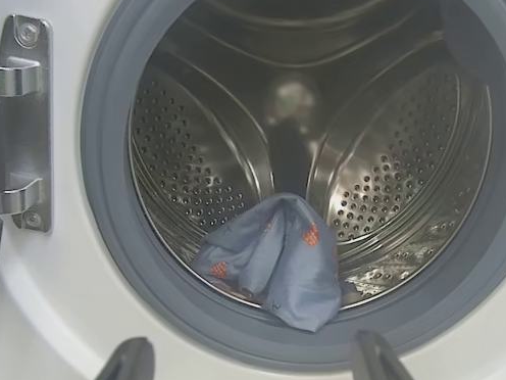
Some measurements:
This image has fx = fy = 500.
Looking through the camera, the cloth located at 276,259 is about 46.3cm away.
Side to side, the width of the cloth located at 276,259 is about 13.2cm.
